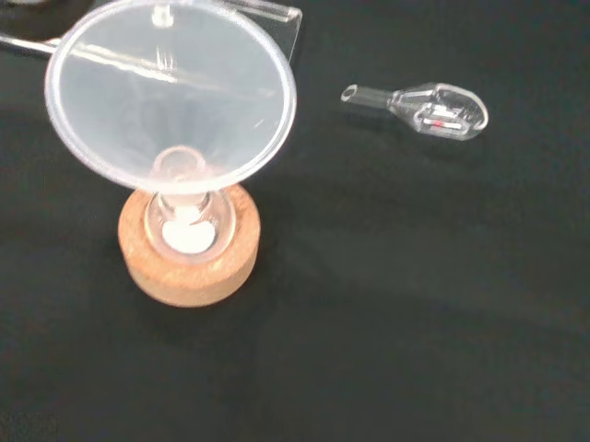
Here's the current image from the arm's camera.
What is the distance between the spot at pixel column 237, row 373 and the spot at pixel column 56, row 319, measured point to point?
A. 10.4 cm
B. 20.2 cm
A

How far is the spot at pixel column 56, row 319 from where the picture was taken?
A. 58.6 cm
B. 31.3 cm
B

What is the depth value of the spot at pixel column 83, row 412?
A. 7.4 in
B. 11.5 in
B

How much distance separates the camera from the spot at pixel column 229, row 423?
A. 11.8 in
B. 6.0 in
A

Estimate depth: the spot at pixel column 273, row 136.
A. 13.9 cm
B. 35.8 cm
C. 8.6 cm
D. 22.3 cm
D

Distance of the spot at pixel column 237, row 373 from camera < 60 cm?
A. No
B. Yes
B

